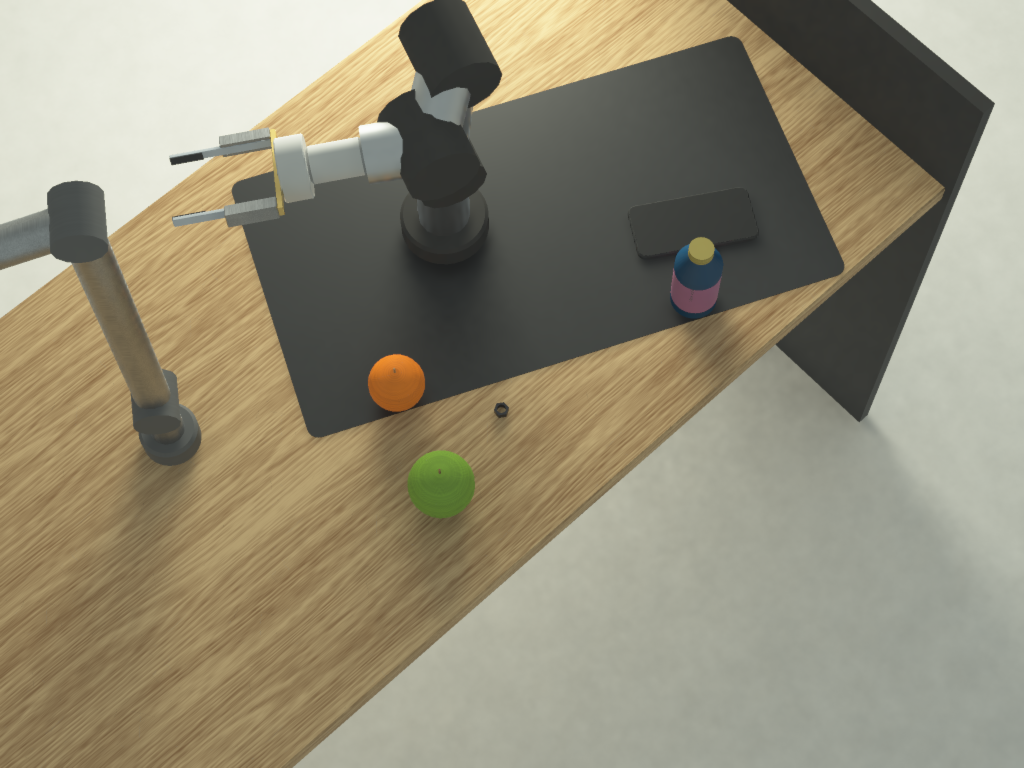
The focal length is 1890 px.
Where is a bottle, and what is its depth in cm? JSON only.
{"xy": [696, 279], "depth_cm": 223.3}
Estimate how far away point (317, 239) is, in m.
2.37
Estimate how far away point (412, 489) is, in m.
2.18
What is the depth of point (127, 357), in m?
2.00
